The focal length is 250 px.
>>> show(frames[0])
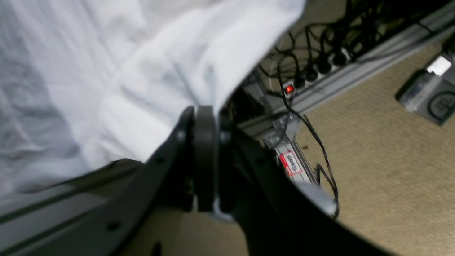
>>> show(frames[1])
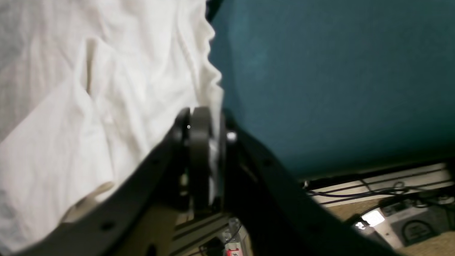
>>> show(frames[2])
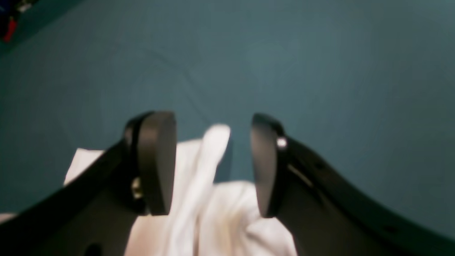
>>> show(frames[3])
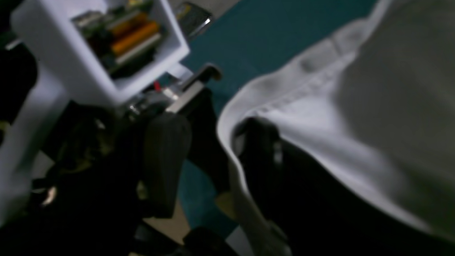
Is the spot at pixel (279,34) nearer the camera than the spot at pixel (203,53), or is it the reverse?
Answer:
The spot at pixel (279,34) sits closer.
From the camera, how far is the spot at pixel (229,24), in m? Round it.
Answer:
About 0.39 metres from the camera.
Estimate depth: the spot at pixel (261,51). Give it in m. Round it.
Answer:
Somewhere near 0.33 metres.
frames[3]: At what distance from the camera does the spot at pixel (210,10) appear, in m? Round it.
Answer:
It's about 0.43 metres away.
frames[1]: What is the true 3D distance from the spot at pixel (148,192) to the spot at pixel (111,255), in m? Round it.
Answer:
It comes to 0.02 metres.
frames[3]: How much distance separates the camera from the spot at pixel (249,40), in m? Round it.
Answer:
Around 0.35 metres.
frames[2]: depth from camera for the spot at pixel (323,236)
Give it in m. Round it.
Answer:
Around 0.07 metres.
